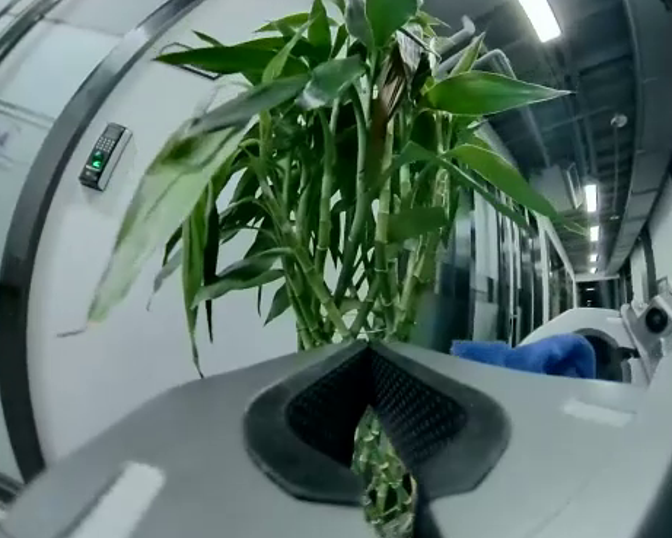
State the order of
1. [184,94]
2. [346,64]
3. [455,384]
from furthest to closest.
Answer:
[184,94], [346,64], [455,384]

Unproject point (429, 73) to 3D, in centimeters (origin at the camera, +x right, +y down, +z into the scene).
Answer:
(10.9, -23.7, 19.0)

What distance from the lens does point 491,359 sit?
0.09 meters

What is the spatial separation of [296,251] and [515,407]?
24.1 cm

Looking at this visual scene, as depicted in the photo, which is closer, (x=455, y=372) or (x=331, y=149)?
(x=455, y=372)

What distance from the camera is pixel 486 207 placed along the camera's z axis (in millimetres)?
1592

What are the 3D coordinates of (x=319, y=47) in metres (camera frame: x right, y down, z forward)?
(-0.040, -0.372, 0.266)

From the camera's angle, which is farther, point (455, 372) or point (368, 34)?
point (368, 34)

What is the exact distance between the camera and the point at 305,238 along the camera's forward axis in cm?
33.5

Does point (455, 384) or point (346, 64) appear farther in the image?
point (346, 64)

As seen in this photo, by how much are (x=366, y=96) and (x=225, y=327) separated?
62.4 centimetres

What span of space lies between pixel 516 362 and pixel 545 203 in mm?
225

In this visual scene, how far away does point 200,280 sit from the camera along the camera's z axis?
17.9 centimetres

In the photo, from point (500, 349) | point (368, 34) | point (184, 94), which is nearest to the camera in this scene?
point (500, 349)

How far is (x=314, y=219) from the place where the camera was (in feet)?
1.11

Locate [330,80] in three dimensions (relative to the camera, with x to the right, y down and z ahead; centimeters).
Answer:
(-0.9, -15.7, 14.6)

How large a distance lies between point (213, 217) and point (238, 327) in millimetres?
475

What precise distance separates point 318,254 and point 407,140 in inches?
8.36

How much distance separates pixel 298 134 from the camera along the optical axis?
1.070ft

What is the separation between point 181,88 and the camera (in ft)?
1.65

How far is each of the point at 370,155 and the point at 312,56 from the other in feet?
0.85

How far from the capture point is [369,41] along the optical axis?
209mm

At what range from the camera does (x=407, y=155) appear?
18.6cm
